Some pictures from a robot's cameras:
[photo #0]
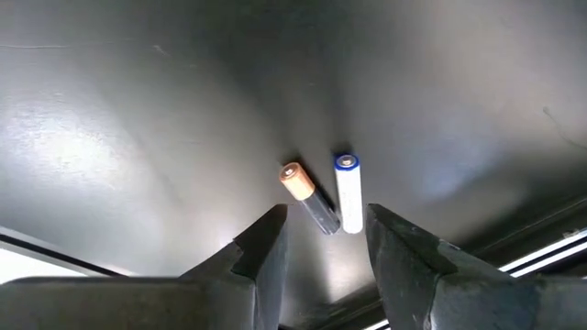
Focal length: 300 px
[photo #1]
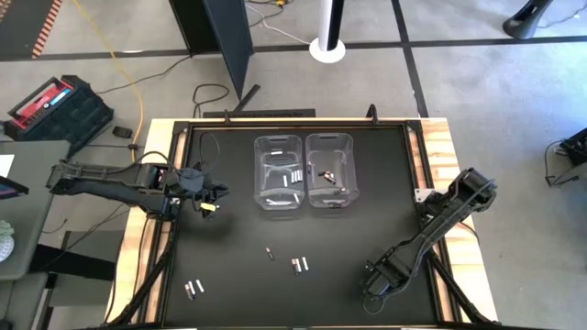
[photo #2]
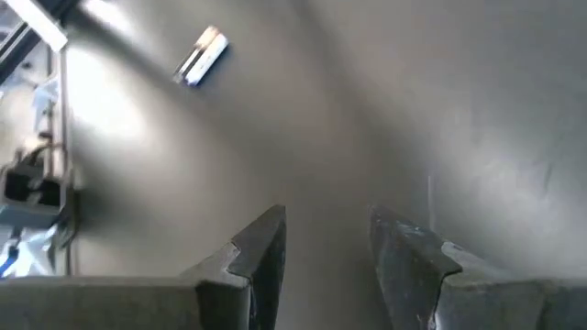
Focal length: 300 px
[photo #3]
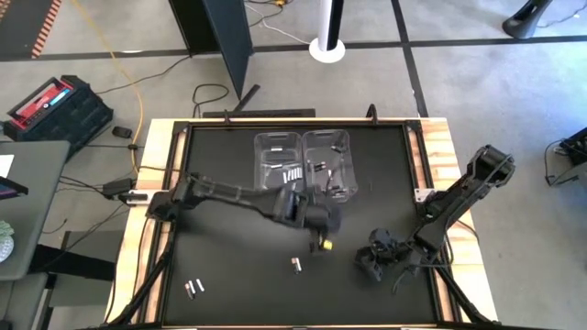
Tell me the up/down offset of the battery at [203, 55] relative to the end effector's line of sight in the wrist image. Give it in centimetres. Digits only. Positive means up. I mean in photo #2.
5.6
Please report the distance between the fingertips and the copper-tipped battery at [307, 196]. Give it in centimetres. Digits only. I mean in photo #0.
2.1
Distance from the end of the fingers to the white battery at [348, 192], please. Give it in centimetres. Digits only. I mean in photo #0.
2.4
